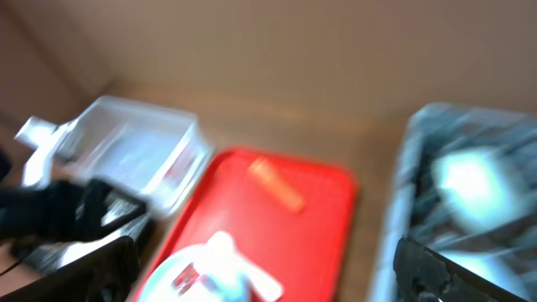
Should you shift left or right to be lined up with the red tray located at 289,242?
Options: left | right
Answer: right
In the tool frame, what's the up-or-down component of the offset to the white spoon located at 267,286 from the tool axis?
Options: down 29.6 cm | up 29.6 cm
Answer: down 29.6 cm
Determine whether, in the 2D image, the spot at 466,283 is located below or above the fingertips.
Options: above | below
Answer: below
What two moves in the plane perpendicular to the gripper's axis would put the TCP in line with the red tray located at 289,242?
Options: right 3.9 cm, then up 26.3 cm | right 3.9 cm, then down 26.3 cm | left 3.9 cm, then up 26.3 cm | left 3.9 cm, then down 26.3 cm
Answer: right 3.9 cm, then down 26.3 cm
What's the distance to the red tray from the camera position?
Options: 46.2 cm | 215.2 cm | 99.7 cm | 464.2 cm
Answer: 46.2 cm
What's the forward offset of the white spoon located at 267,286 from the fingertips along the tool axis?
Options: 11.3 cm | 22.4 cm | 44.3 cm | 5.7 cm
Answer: 22.4 cm
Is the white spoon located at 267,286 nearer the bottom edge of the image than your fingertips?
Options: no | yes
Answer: yes
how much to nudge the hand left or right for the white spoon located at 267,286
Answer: right 0.1 cm
